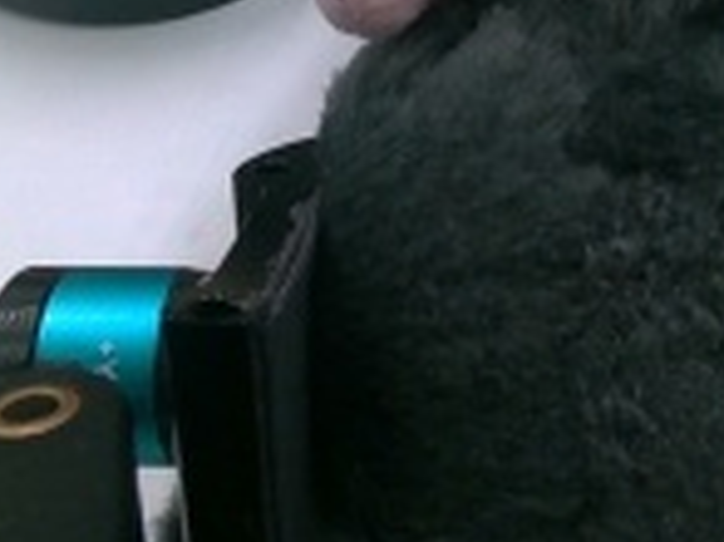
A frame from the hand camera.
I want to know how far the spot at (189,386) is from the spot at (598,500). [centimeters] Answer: 2.6
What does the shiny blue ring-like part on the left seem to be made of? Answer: It seems to be made of metal with a glossy blue finish.
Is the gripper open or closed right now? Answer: I can't tell, because the view doesn't clearly show both of its jaws.
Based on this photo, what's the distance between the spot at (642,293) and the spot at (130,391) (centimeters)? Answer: 3.5
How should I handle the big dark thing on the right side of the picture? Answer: Gently, with a light grip.
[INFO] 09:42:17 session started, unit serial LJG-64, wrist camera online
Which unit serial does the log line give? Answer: LJG-64
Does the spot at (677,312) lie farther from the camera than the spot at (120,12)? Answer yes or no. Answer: no
